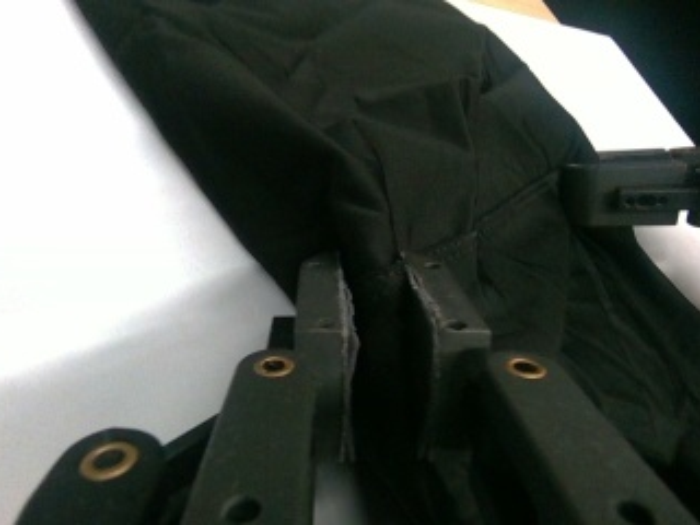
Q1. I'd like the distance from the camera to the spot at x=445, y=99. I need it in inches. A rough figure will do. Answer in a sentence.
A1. In camera coordinates, the spot at x=445, y=99 has a depth of 6 in.

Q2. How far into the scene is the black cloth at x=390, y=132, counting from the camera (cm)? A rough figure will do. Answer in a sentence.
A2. The black cloth at x=390, y=132 is at a depth of 13 cm.

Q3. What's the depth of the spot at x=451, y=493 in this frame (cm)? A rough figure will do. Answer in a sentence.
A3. The distance between the lens and the spot at x=451, y=493 is 8 cm.

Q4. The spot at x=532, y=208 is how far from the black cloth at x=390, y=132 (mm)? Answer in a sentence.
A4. The actual distance between the black cloth at x=390, y=132 and the spot at x=532, y=208 is close to 78 mm.

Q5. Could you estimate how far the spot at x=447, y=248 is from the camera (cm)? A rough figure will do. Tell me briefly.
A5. The depth of the spot at x=447, y=248 is 14 cm.

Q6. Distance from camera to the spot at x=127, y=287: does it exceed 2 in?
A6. Yes

